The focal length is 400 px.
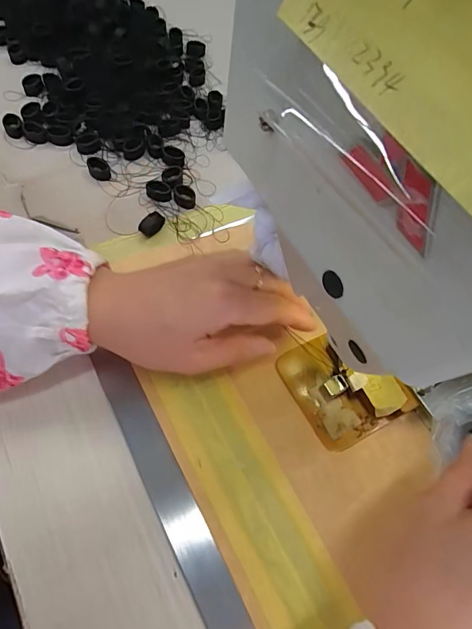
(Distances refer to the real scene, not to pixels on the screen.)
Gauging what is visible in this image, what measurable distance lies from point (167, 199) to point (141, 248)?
0.169 feet

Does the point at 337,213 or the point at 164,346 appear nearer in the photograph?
the point at 337,213

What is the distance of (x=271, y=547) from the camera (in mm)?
222

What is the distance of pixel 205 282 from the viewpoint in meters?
0.216

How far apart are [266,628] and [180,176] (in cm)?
31.9

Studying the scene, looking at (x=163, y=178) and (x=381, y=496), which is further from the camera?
(x=163, y=178)

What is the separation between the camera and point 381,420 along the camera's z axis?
0.871ft

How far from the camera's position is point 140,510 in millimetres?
229

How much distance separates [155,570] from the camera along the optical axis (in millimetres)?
214

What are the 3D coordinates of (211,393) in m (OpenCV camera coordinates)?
(-0.016, 0.051, 0.257)

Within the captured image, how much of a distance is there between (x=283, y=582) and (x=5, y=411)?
0.191 m

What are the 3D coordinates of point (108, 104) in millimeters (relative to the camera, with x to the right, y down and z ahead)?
(-119, -196, 370)

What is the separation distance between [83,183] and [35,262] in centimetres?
14.2

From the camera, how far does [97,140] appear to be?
348mm

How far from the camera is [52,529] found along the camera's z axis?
0.713 ft

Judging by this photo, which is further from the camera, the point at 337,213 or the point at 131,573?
the point at 131,573

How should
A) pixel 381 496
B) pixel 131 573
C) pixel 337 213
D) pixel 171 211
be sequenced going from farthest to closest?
pixel 171 211
pixel 381 496
pixel 131 573
pixel 337 213

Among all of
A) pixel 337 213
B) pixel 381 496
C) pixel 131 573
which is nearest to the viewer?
pixel 337 213

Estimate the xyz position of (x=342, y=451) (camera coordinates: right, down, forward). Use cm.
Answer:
(6.8, 8.7, 25.4)

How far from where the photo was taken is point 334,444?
0.834 feet

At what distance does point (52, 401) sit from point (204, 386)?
3.79 inches

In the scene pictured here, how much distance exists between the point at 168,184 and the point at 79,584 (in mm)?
280

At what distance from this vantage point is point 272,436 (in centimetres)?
25.2
